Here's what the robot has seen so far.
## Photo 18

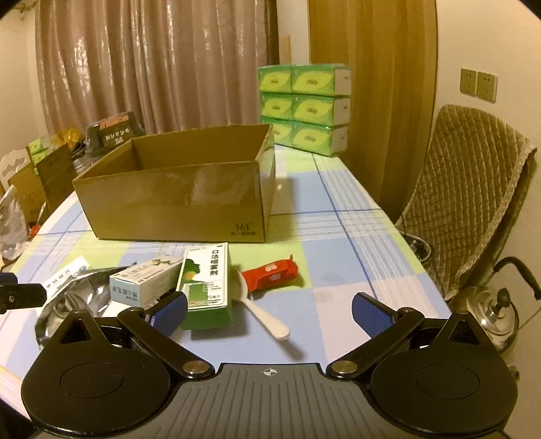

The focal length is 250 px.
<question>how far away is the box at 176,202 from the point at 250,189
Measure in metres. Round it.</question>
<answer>0.11 m</answer>
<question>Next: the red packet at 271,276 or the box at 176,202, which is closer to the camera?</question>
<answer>The red packet</answer>
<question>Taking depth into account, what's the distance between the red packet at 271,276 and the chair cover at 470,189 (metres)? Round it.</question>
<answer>0.66 m</answer>
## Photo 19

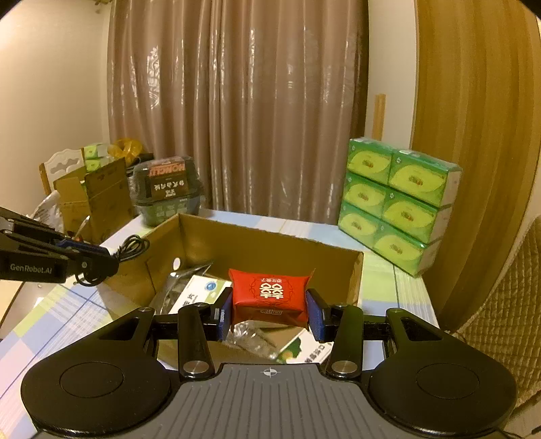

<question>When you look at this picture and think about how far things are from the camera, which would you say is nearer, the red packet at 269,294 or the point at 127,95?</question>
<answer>The red packet at 269,294</answer>
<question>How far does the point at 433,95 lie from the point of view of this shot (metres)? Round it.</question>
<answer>0.45 m</answer>
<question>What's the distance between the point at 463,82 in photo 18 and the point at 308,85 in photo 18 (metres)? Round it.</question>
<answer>0.55 m</answer>
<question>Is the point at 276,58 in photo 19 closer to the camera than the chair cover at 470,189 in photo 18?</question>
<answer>No</answer>
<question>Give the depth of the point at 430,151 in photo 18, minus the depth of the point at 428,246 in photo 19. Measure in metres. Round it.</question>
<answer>0.27 m</answer>
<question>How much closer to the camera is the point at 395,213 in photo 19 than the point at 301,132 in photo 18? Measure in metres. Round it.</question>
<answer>0.16 m</answer>
